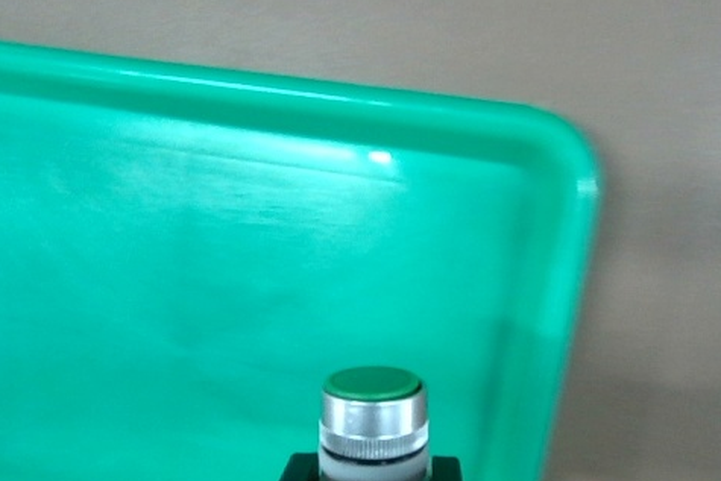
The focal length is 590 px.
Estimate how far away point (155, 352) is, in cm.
27.9
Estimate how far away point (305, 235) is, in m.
0.254
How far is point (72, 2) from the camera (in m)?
0.250
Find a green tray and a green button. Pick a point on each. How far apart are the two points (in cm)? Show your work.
Green tray: at (164, 245), depth ≈ 26.7 cm
Green button: at (360, 383), depth ≈ 14.8 cm
Gap across the image ≈ 10.8 cm
Depth gap = 26.7 − 14.8 = 11.9 cm
Distance = √(gap across the image² + depth gap²) = √(10.8² + 11.9²) = 16.1 cm
